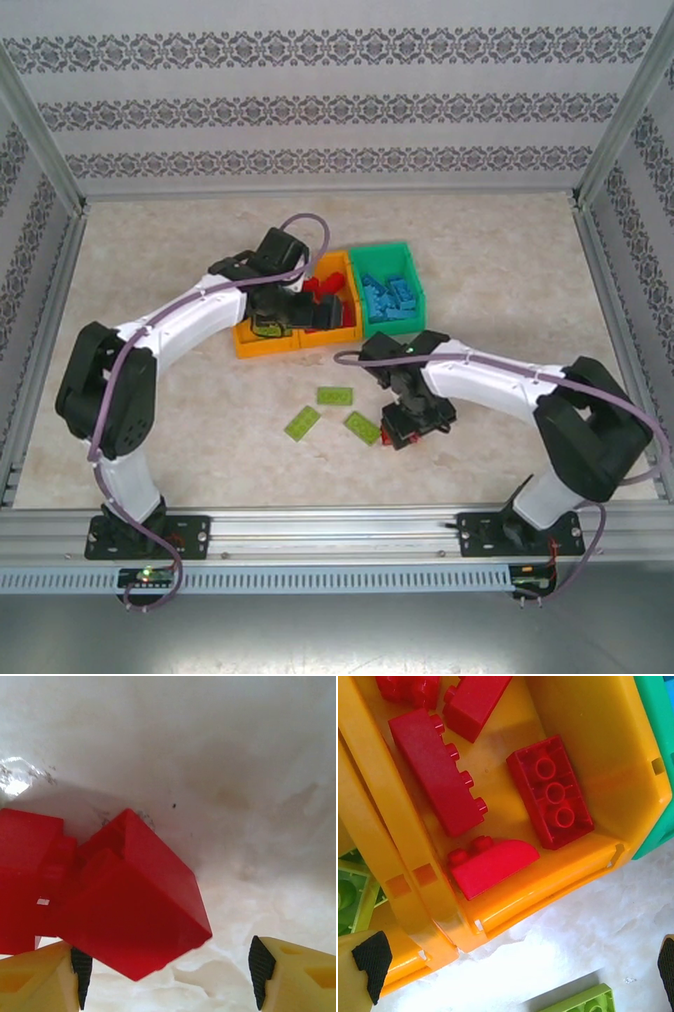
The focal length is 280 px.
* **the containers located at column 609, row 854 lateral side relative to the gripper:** right
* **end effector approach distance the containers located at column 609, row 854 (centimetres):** 7.7
